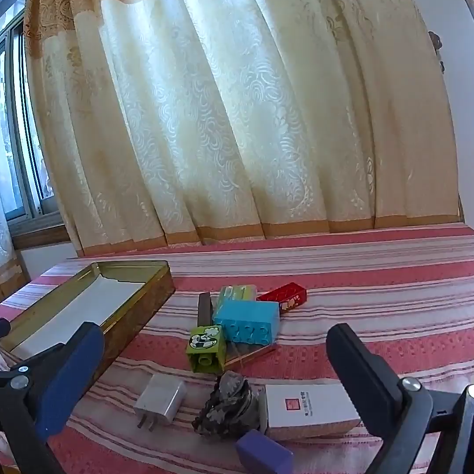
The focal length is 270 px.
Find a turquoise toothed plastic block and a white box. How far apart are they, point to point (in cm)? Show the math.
Turquoise toothed plastic block: pixel (246, 322), depth: about 27.0 cm
White box: pixel (293, 411), depth: about 16.5 cm
Difference across the image: about 4.9 cm
Depth difference = 27.0 - 16.5 = 10.5 cm
Total distance = sqrt(difference across the image^2 + depth difference^2) = sqrt(4.9^2 + 10.5^2) = 11.6 cm
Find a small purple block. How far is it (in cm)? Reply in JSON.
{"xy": [260, 455], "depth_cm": 13.6}
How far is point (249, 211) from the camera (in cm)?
60.6
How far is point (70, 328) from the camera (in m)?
0.386
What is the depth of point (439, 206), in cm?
47.2
